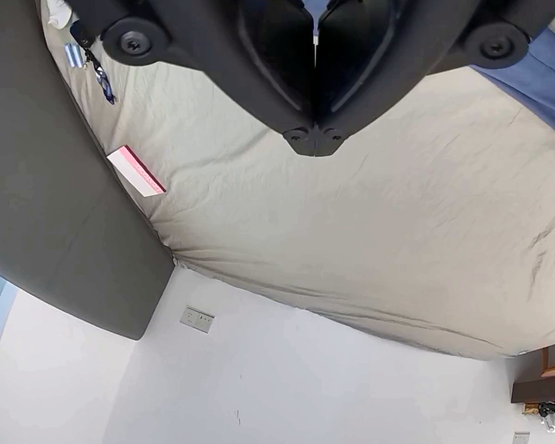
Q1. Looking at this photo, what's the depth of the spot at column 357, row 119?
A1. 0.084 metres

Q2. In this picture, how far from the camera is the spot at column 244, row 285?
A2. 1.330 metres

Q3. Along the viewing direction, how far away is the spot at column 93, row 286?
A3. 0.839 metres

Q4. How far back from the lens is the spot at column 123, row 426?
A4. 0.972 metres

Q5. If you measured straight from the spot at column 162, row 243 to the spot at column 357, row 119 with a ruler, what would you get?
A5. 1.352 metres

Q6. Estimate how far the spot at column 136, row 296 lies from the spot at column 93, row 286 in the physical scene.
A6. 0.313 metres

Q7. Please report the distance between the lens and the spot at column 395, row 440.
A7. 0.909 metres

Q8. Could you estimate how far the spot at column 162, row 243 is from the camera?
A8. 1.278 metres

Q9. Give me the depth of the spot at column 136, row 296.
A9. 1.128 metres

